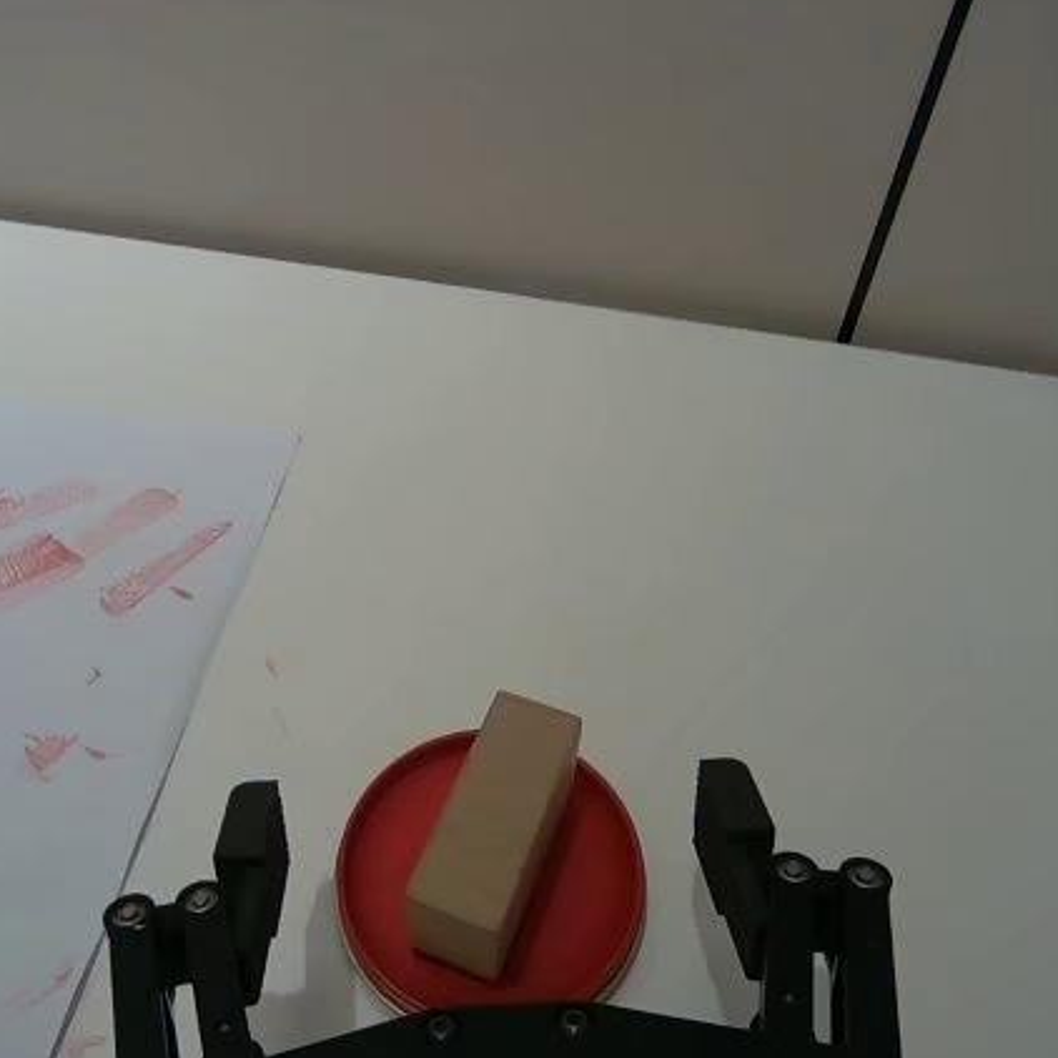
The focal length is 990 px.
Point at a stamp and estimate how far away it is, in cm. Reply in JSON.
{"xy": [497, 838], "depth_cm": 17.9}
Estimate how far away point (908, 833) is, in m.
0.23
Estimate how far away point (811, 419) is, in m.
0.31
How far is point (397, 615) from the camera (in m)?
0.26
